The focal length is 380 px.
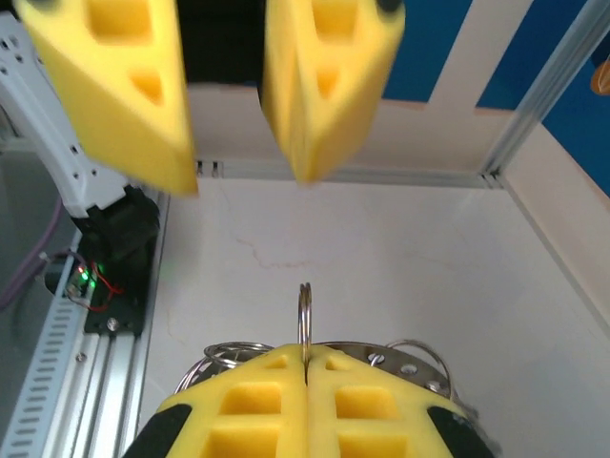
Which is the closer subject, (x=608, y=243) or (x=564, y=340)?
(x=564, y=340)

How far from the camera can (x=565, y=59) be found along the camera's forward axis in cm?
69.8

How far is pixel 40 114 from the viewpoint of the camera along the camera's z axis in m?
0.360

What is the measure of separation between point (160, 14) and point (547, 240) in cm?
86.1

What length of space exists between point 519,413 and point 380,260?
11.25 inches

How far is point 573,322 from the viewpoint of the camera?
0.612m

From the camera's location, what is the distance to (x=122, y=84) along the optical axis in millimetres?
61

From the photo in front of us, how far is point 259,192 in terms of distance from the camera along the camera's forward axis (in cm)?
69.1

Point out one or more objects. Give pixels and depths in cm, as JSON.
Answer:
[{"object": "table", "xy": [382, 257], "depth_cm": 63.5}]

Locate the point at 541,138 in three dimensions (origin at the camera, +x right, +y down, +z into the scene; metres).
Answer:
(0.505, -0.191, 0.784)

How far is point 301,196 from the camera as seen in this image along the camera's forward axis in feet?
2.300

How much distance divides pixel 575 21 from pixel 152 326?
0.855m

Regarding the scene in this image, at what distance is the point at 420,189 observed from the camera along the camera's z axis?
2.539 ft

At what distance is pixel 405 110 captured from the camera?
2.496 feet

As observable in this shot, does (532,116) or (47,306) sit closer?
(47,306)

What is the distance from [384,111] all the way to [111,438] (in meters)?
0.693

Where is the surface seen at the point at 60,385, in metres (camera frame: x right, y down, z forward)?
(-0.279, 0.180, 0.426)

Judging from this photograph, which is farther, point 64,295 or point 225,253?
point 225,253
